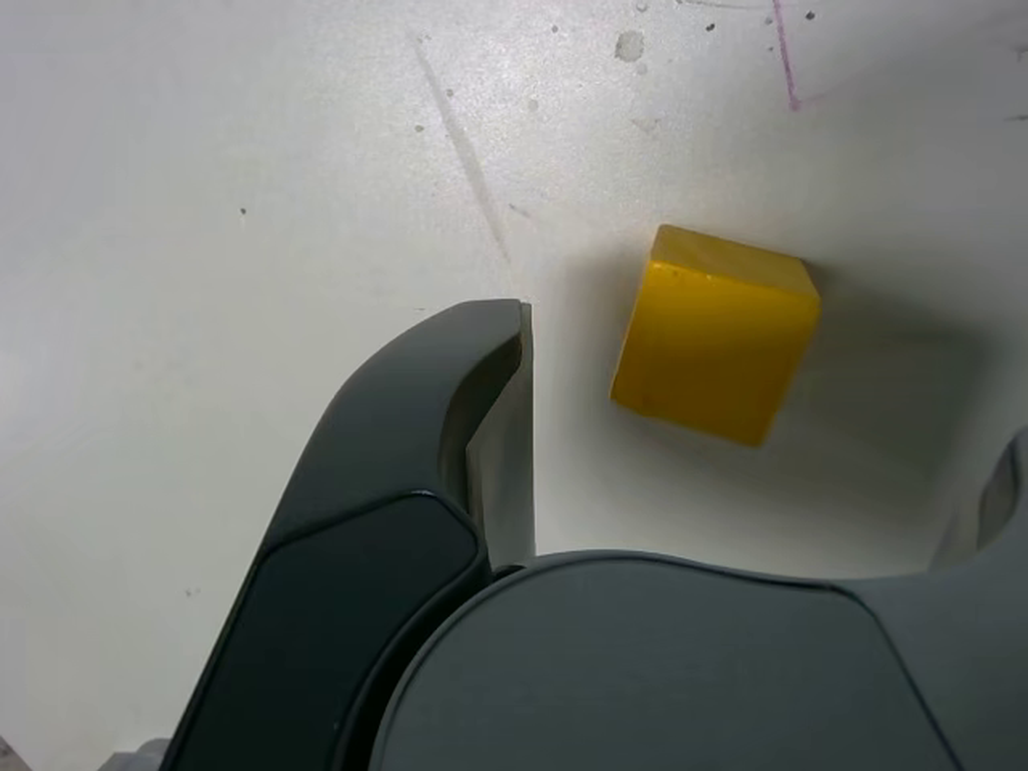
(1) Can you tell how far the yellow cube located at (726, 312) is from the camera, in mm? A rough figure will do. Don't use digits.
Solution: one hundred forty-three millimetres
(2) Could you tell me the width of the yellow cube located at (726, 312), in mm? A rough figure will do. Don't use digits.
Solution: thirty-nine millimetres
